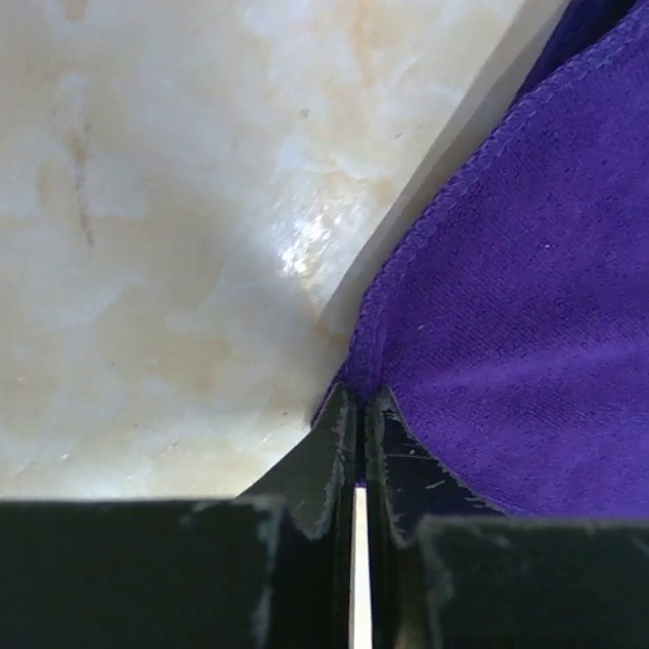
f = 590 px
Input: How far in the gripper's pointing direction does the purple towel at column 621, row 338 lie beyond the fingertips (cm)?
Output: The purple towel at column 621, row 338: 3.2 cm.
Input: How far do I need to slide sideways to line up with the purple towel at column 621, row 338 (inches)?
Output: For the purple towel at column 621, row 338: 3.2 in right.
